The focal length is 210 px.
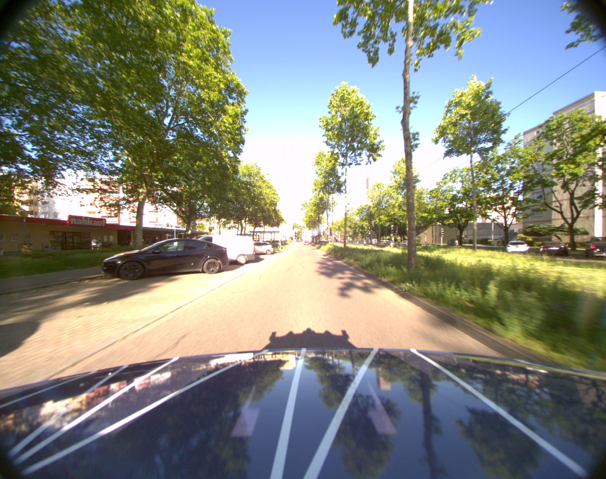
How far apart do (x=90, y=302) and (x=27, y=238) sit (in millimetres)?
25660

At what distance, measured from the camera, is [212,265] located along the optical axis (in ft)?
32.7

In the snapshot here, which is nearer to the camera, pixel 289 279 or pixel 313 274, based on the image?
pixel 289 279

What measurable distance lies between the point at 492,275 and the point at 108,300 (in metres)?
11.0

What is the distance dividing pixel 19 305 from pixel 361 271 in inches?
425

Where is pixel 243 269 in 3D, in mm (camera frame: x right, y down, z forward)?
(-3524, 1611, 12294)

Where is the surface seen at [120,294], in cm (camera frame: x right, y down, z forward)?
(-570, 164, 659)

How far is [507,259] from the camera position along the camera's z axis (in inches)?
524

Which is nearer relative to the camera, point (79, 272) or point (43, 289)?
point (43, 289)

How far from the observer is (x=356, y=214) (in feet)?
189

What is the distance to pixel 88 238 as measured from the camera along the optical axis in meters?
30.3

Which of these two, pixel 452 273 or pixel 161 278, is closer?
pixel 452 273

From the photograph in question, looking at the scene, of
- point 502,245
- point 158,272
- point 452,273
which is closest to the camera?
point 452,273

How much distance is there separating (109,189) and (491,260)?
31500 millimetres

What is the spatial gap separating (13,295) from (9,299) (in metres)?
0.17

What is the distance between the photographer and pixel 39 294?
250 inches

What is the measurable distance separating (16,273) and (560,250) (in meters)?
36.4

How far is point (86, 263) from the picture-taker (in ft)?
38.2

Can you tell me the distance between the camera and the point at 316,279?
9038 millimetres

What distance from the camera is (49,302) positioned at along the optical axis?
5.66 meters

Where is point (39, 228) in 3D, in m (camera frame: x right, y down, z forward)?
(-30.63, -1.56, 24.61)

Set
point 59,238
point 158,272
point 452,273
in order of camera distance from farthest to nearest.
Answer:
point 59,238 → point 158,272 → point 452,273

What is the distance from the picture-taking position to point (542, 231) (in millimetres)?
30595
